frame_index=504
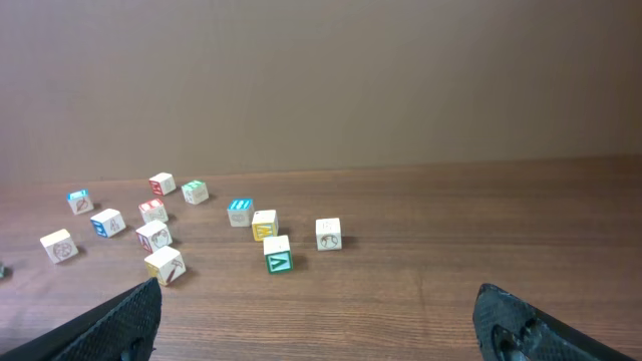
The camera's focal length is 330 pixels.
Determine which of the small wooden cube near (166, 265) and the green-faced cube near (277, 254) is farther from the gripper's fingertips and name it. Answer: The small wooden cube
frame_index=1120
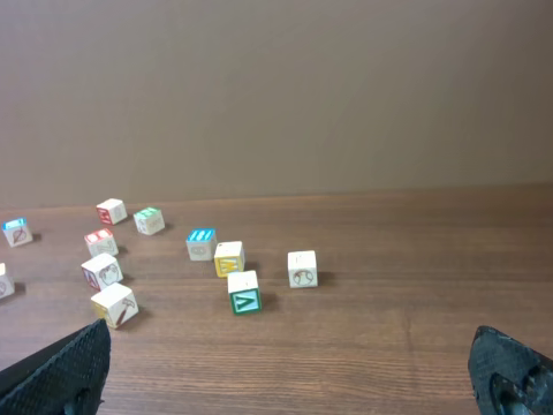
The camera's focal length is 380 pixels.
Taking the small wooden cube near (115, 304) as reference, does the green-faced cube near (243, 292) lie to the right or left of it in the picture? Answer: Right
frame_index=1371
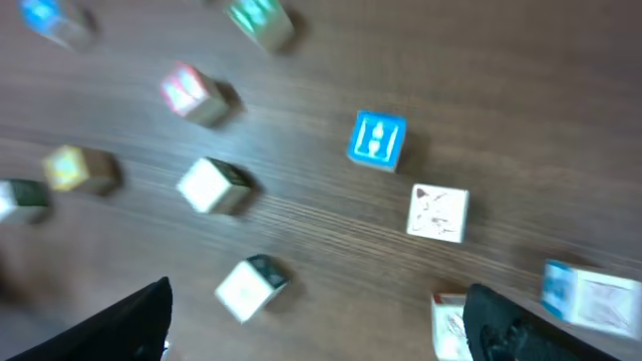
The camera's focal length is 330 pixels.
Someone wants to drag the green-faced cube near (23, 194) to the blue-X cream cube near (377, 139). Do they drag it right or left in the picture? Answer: Right
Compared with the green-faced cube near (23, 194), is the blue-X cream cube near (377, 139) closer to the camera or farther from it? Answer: Closer
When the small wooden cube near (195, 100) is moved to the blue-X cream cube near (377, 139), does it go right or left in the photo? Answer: Right
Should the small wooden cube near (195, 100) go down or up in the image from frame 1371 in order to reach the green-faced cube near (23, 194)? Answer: Down
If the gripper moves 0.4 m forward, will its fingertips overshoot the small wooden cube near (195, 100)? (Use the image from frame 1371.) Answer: Yes
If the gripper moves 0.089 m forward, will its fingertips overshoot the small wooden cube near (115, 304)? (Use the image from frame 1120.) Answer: No
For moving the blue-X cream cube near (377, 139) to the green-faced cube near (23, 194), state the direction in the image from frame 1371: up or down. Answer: Down
